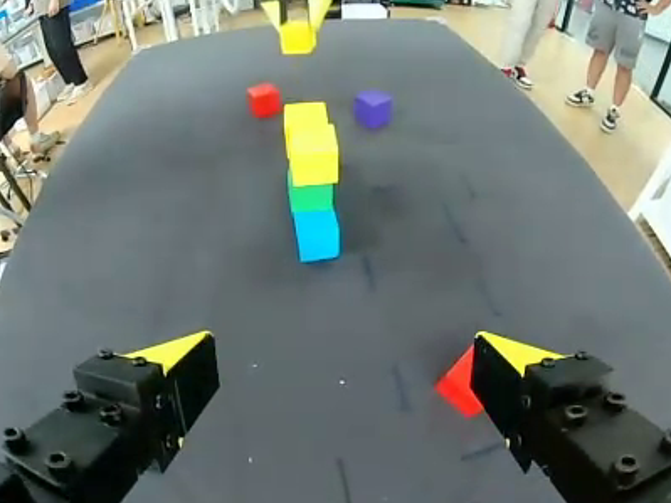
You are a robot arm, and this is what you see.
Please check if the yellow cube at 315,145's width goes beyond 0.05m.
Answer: no
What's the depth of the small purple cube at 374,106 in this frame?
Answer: 0.374m.
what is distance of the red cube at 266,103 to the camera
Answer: 0.396m.
